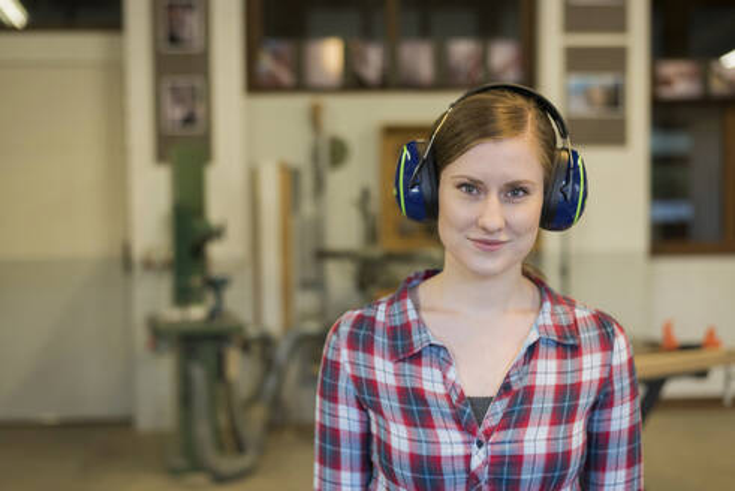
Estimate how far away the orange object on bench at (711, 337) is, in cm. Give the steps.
Edge pixels: (711, 326), (711, 349)
Real size ≈ 9.2 cm
Size in the image = 349 - 326 = 23 px
Focal length ≈ 730 px
Distance from the camera = focal length × real size / size in the image = 730 × 9.2 / 23 = 292.0 cm
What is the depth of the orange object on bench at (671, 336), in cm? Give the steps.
Edge pixels: (666, 320), (674, 350)
Real size ≈ 12.2 cm
Size in the image = √((674 - 666)² + (350 - 320)²) = 31 px
Distance from the camera = focal length × real size / size in the image = 730 × 12.2 / 31 = 287.3 cm
